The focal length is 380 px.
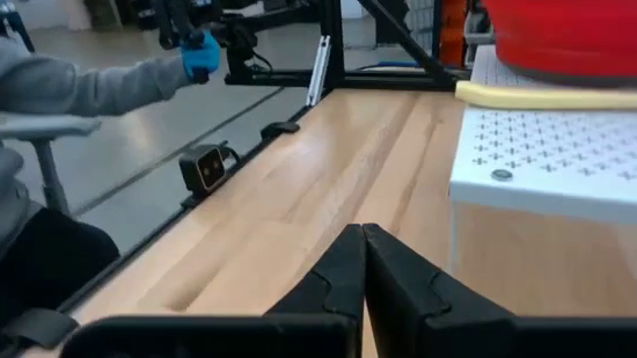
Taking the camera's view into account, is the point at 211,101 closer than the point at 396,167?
No

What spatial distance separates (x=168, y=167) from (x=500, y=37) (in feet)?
7.917

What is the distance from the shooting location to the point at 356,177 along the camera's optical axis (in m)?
0.458

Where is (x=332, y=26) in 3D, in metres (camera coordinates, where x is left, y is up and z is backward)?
(-0.029, 0.299, -0.725)

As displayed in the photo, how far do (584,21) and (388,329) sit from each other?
0.829 ft

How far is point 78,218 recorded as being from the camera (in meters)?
1.994

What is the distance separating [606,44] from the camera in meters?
0.237

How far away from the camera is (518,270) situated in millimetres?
304

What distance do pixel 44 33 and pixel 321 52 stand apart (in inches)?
251.53

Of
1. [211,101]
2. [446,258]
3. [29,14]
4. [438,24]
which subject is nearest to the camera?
[446,258]

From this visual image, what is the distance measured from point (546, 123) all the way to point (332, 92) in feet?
1.900

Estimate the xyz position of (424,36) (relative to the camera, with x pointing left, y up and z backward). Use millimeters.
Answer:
(-731, 981, -2543)

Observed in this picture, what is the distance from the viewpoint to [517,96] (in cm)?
24.1

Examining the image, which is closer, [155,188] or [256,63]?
[256,63]

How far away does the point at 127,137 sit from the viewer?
116.72 inches

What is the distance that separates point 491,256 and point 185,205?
32.8cm

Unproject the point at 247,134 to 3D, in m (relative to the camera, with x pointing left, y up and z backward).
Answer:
(0.526, 0.327, -2.780)

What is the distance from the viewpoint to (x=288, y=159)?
1.706 ft

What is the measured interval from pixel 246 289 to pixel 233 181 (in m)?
0.194

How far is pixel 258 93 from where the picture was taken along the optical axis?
12.135 ft

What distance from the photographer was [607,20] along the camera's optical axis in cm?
22.4

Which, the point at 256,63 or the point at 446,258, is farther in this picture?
the point at 256,63

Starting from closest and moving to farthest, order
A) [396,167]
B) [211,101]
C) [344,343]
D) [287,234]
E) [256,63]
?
[344,343] < [287,234] < [396,167] < [256,63] < [211,101]
